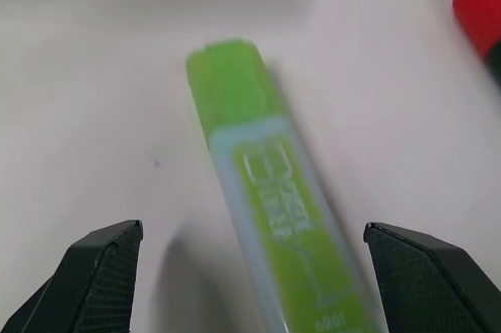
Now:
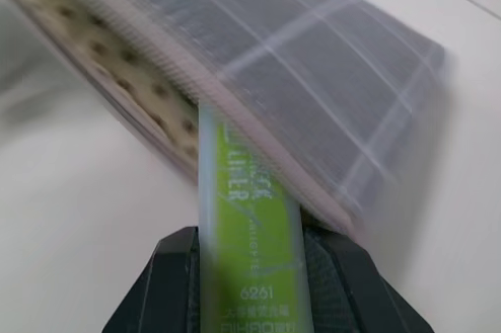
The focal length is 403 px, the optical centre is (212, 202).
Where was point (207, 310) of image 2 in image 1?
moved
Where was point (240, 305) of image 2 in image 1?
moved
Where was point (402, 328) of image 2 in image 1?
on the gripper
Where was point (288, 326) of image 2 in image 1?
moved
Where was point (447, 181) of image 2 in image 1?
[338, 142]
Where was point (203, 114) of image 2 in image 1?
moved
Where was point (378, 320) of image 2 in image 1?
on the gripper
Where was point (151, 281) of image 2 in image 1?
on the gripper
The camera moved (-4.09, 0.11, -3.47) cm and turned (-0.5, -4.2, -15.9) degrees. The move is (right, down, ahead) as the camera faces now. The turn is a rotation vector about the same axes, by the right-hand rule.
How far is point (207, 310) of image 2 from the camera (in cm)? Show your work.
In image 1: it moved, so can't triangulate
Depth ≈ 8.3 cm
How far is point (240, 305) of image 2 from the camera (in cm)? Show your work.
In image 1: it moved, so can't triangulate
Depth ≈ 8.2 cm
